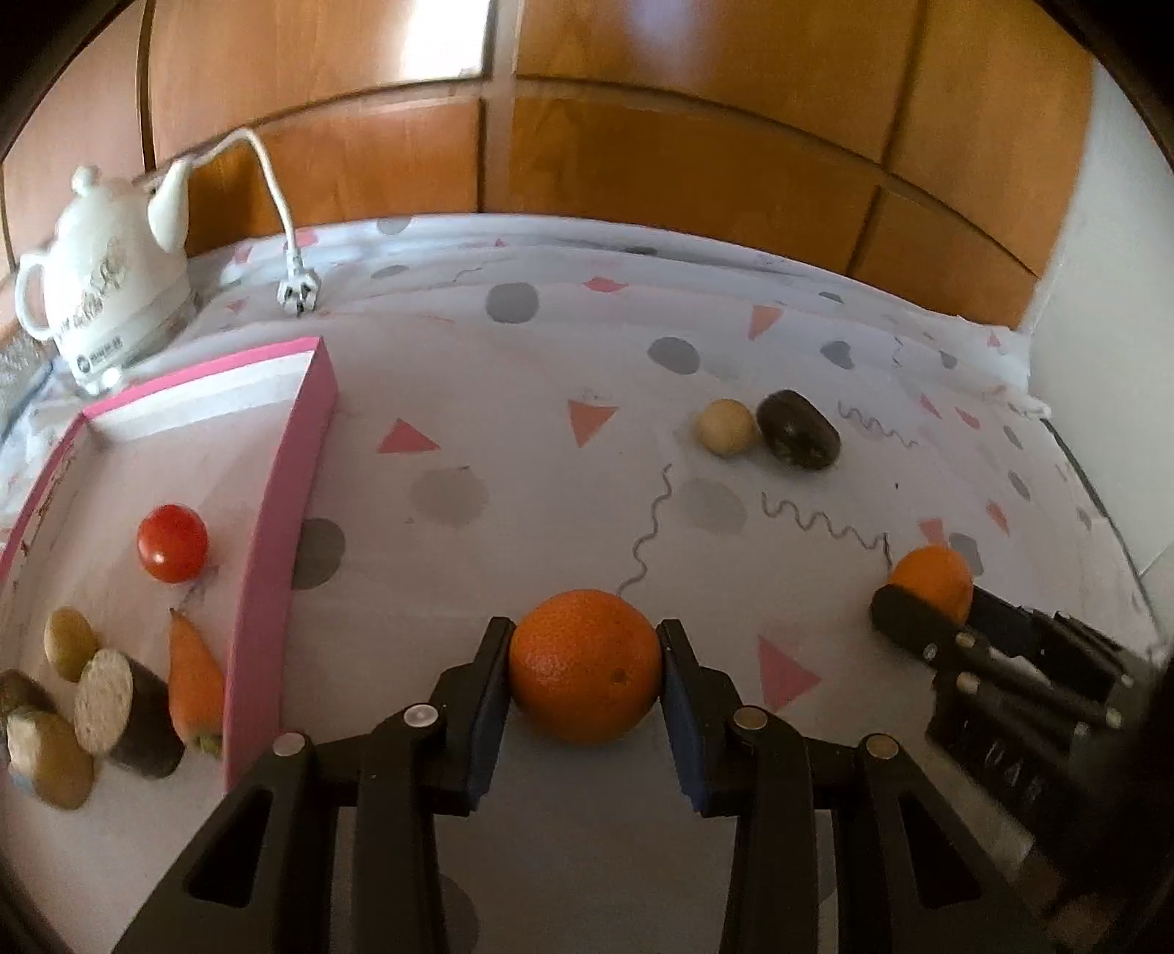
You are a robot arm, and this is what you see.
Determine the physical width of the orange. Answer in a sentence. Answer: The width of the orange is 0.035 m.
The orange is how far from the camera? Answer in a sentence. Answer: The scene depth at the orange is 0.093 m.
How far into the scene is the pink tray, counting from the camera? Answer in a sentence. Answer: The pink tray appears at a camera distance of 0.109 m.
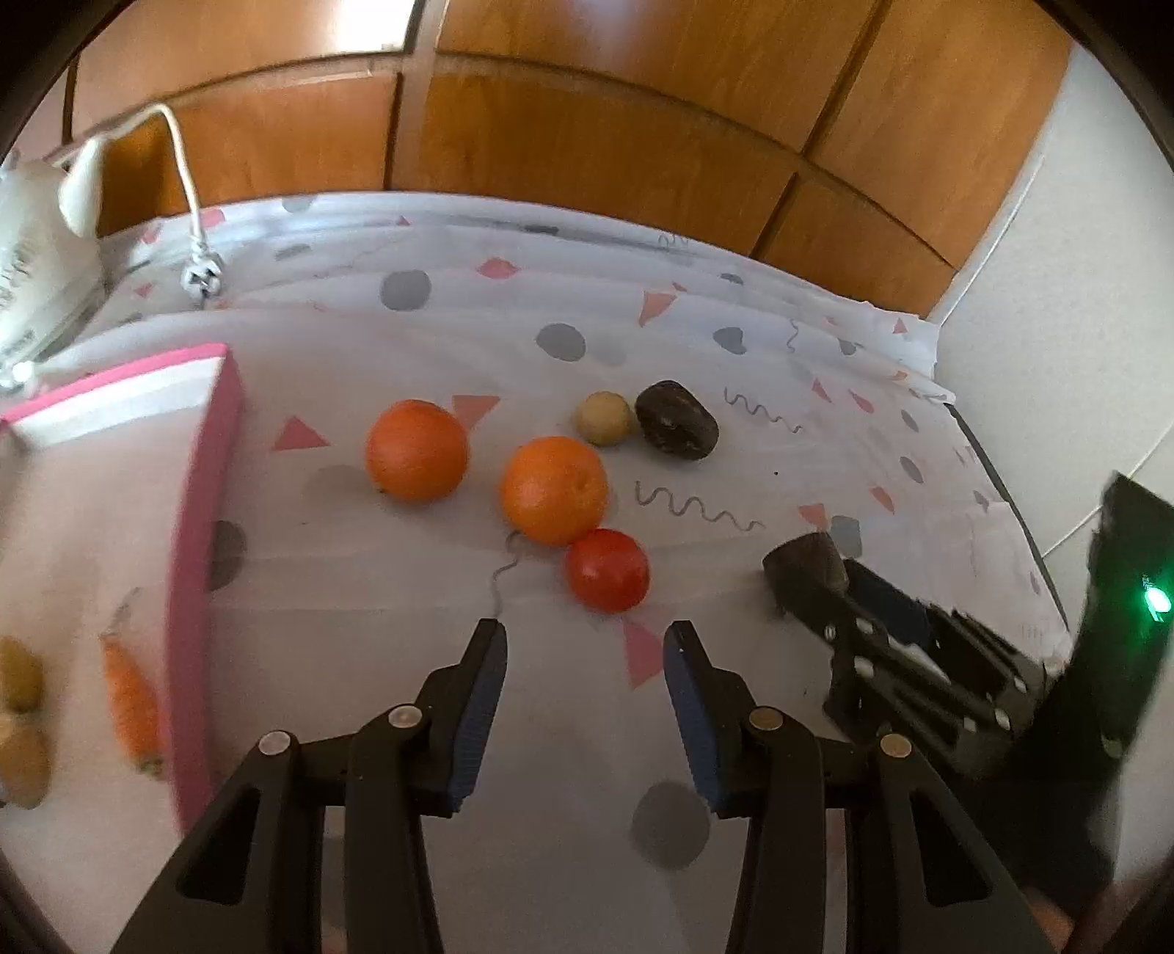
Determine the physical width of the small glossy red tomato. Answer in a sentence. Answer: The width of the small glossy red tomato is 0.030 m.
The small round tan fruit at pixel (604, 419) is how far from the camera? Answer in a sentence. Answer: The scene depth at the small round tan fruit at pixel (604, 419) is 0.206 m.
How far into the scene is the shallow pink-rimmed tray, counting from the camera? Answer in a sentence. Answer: The shallow pink-rimmed tray appears at a camera distance of 0.132 m.
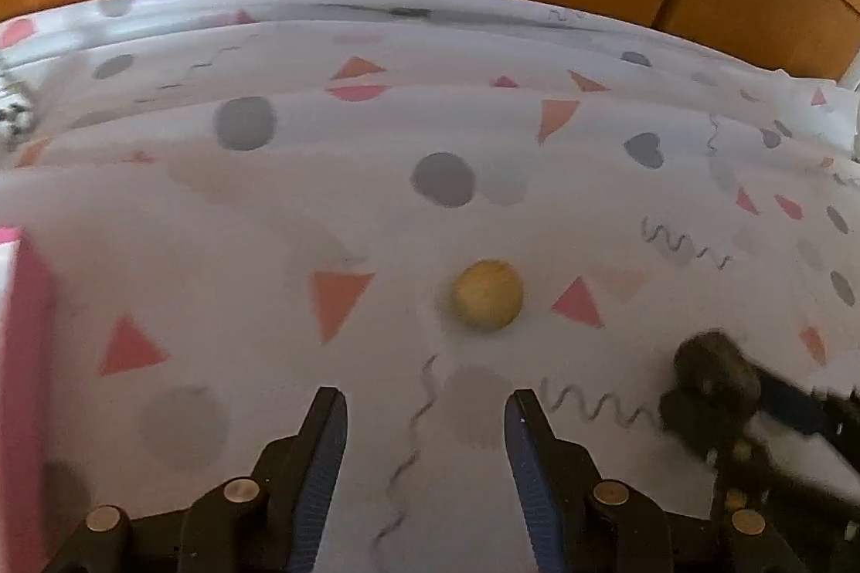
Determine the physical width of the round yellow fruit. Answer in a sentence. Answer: The width of the round yellow fruit is 0.027 m.
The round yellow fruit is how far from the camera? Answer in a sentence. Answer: The scene depth at the round yellow fruit is 0.174 m.
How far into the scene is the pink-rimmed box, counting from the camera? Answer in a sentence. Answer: The pink-rimmed box appears at a camera distance of 0.119 m.
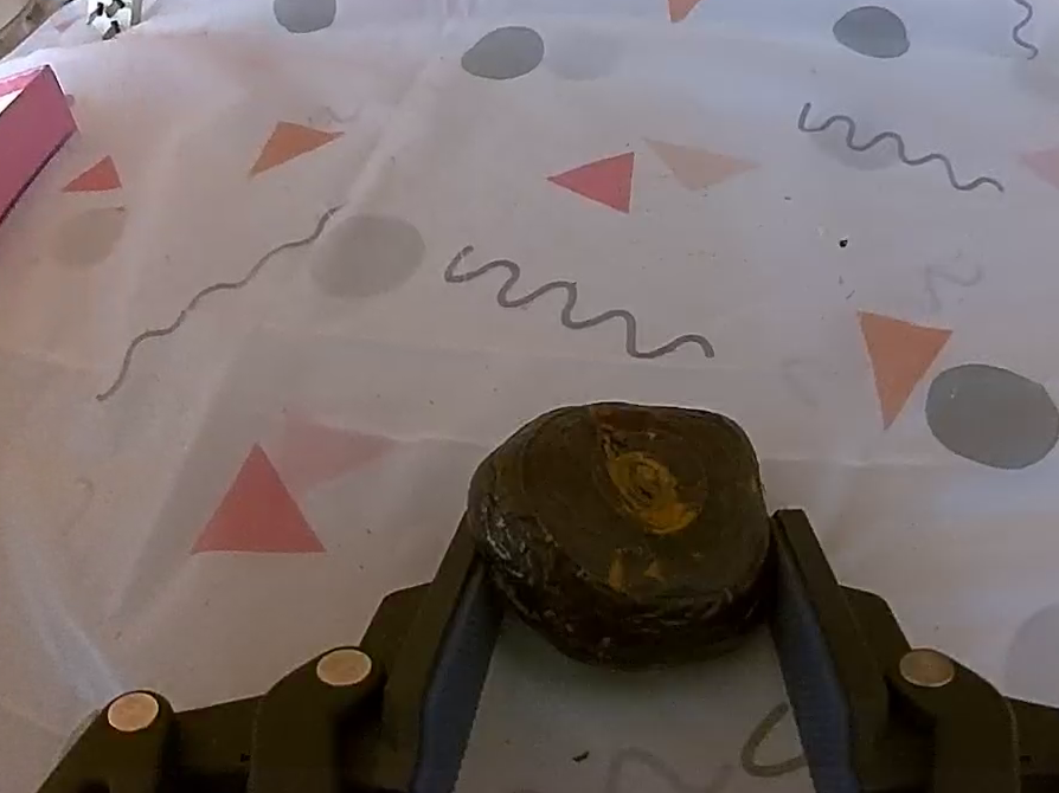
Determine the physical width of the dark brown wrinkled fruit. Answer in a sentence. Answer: The width of the dark brown wrinkled fruit is 0.044 m.
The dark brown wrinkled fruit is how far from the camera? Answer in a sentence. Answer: The scene depth at the dark brown wrinkled fruit is 0.101 m.
